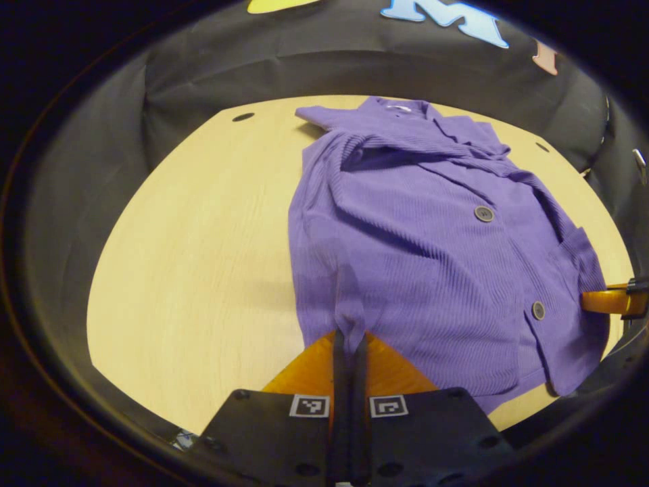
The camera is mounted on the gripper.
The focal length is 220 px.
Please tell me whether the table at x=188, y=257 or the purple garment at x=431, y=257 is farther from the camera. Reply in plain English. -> The table is farther.
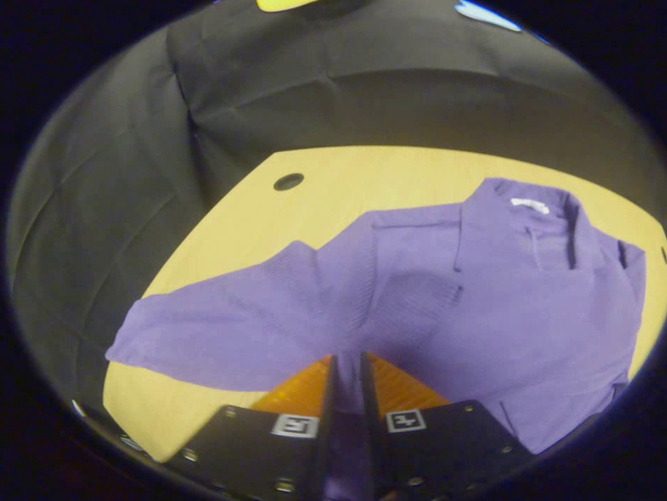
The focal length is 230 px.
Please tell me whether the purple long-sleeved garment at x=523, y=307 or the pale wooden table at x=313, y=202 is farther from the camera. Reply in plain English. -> The pale wooden table is farther.
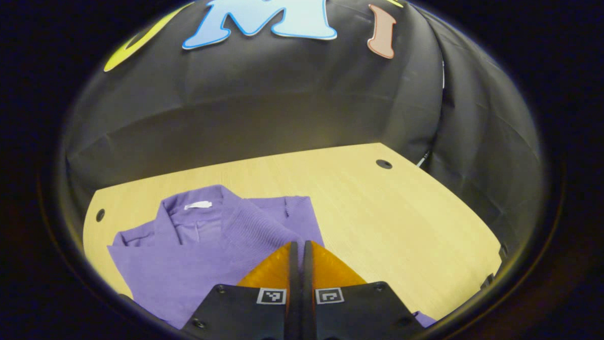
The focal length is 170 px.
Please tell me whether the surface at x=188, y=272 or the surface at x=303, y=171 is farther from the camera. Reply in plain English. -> The surface at x=303, y=171 is farther.
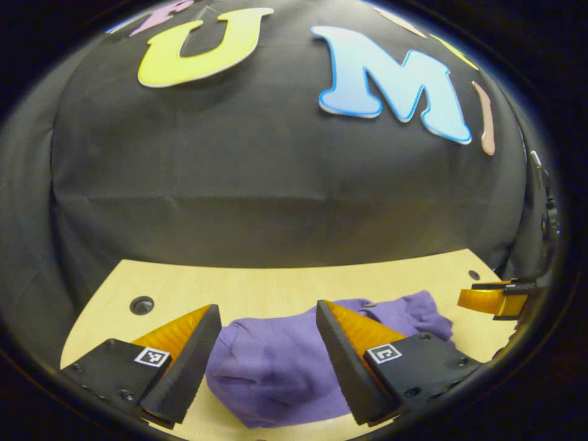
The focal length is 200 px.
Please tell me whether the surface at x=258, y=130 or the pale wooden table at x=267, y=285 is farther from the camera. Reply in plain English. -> The pale wooden table at x=267, y=285 is farther.
